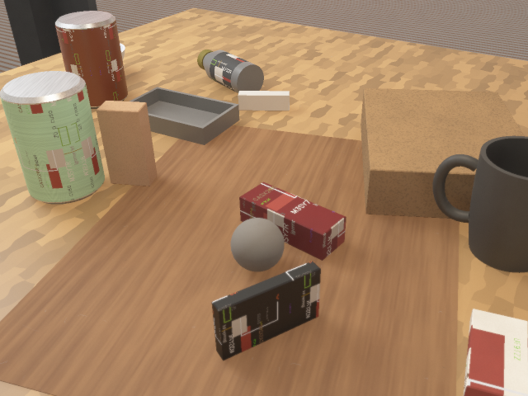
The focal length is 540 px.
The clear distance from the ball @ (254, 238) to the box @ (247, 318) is 4.3 centimeters.
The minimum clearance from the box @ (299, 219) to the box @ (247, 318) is 5.6 centimeters.
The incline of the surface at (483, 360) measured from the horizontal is 0 degrees.
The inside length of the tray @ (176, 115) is 11.9 centimeters.
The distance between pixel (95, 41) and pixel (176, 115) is 13.3 centimeters.
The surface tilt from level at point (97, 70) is 90 degrees.
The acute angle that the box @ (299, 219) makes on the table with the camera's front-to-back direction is 49 degrees.
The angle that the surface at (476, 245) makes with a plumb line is 10 degrees.
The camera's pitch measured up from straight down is 57 degrees.
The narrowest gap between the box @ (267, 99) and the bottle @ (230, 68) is 2.0 centimeters.
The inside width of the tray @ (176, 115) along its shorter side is 6.8 centimeters.
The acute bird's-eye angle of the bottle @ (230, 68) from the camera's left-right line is 53 degrees.
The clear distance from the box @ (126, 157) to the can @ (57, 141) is 0.6 centimeters.
